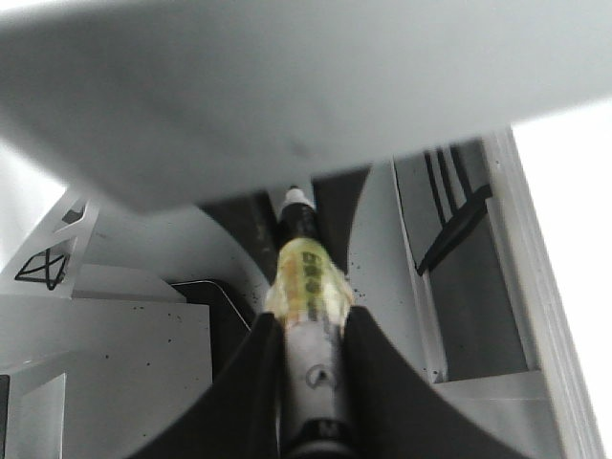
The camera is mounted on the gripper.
Q: Work out which of the spot at (x=557, y=428) and the spot at (x=299, y=377) is closer to the camera.
A: the spot at (x=299, y=377)
Q: What's the distance from my viewpoint to the spot at (x=372, y=290)?
A: about 109.6 cm
Q: the spot at (x=51, y=316) vs the spot at (x=359, y=337), which is further away
A: the spot at (x=51, y=316)
Q: From where this photo was taken, how far away is the spot at (x=547, y=225)?
A: about 26.0 cm
